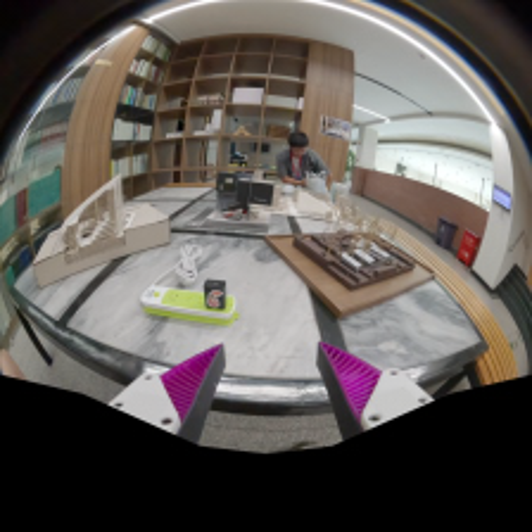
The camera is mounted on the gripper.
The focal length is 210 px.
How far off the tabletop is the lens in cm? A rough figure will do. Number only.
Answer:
29
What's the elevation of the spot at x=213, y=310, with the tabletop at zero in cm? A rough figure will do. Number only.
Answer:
3
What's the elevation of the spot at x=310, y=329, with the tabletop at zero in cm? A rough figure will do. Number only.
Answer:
0
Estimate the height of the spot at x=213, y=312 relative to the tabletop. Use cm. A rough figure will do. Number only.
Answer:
3
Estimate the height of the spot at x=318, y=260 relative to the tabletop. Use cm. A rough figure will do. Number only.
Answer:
2
